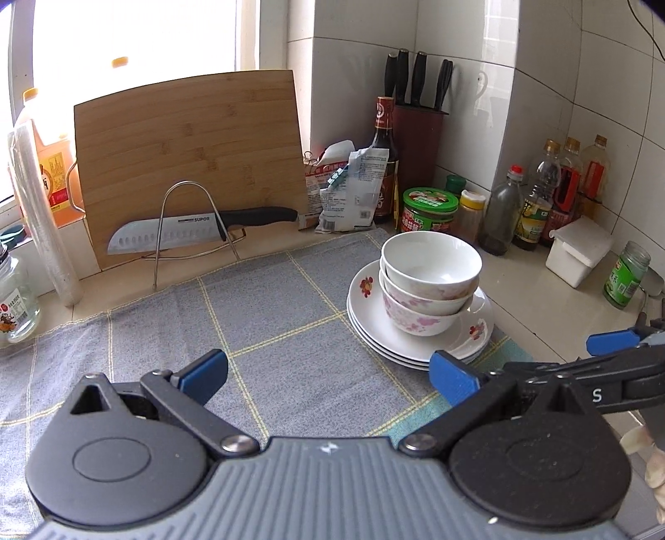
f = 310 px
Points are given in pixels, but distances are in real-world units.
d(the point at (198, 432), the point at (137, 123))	452 mm
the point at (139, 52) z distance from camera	392 mm
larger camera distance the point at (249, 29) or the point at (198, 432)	the point at (249, 29)
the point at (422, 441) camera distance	59 mm
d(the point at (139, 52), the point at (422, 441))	698 mm
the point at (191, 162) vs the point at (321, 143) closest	the point at (191, 162)
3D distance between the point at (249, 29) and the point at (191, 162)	354 mm
